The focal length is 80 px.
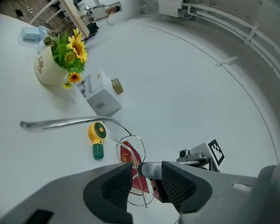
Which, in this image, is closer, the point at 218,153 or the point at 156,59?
the point at 218,153

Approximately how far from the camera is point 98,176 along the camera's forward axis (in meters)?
0.060

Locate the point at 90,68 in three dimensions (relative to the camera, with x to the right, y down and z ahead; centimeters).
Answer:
(-87.4, -78.2, 132.5)

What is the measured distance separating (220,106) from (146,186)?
0.877m

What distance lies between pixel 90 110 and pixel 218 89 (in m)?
1.103

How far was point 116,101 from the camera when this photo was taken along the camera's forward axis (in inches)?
27.86

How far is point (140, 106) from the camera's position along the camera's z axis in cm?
76.2

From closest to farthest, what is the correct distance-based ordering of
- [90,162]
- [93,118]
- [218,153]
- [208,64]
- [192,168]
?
1. [192,168]
2. [218,153]
3. [90,162]
4. [93,118]
5. [208,64]

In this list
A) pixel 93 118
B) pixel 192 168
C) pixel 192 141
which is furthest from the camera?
pixel 192 141

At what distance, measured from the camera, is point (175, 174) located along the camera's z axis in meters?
0.069

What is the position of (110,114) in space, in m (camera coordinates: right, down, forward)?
(-0.285, 0.022, 0.803)

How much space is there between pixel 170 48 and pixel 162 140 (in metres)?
1.301

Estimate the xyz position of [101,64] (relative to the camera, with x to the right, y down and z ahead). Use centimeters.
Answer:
(-66.4, -80.4, 127.9)

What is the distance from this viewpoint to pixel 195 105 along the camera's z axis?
642 mm

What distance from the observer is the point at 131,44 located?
4.437 feet

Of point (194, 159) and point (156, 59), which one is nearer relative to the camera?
point (194, 159)

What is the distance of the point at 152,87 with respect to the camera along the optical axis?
2.683 ft

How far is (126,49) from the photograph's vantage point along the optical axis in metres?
1.298

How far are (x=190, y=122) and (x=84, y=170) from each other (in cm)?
70.7

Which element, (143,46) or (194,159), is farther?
(143,46)

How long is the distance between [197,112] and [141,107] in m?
0.503

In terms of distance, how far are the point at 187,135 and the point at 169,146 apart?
0.169 meters

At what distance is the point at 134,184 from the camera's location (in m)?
0.275
